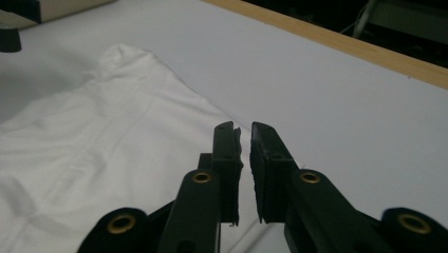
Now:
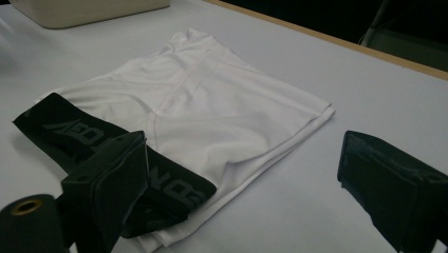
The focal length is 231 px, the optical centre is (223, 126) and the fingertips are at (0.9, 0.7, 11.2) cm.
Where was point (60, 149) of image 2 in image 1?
out of view
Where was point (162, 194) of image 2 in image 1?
out of view
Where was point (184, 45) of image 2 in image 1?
[114, 70]
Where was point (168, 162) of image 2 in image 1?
out of view
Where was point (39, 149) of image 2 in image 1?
out of view
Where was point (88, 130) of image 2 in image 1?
out of view
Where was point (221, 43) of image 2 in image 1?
[163, 64]
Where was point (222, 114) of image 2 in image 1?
[140, 198]
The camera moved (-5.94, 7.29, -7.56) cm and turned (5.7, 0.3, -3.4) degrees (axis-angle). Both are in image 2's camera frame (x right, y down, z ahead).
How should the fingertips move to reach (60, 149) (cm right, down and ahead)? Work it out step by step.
Same point in image 1: out of view, so can't triangulate
Depth by eye ≈ 16.1 cm
Right of the camera = (x − centre x) × depth / focal length = (60 − 223) × 16.1 / 231 = -11.4 cm
Down from the camera = (y − centre y) × depth / focal length = (149 − 126) × 16.1 / 231 = 1.6 cm
Offset = (right, down, depth) − fingertips = (-11.4, 1.6, 16.1) − (0.9, 0.7, 11.2) = (-12.3, 0.9, 4.9) cm
Between the fingers? no
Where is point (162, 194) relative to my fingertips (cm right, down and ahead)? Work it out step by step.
Same point in image 1: out of view, so can't triangulate
Depth by eye ≈ 15.0 cm
Right of the camera = (x − centre x) × depth / focal length = (162 − 223) × 15.0 / 231 = -4.0 cm
Down from the camera = (y − centre y) × depth / focal length = (194 − 126) × 15.0 / 231 = 4.4 cm
Offset = (right, down, depth) − fingertips = (-4.0, 4.4, 15.0) − (0.9, 0.7, 11.2) = (-4.9, 3.7, 3.8) cm
Between the fingers? no
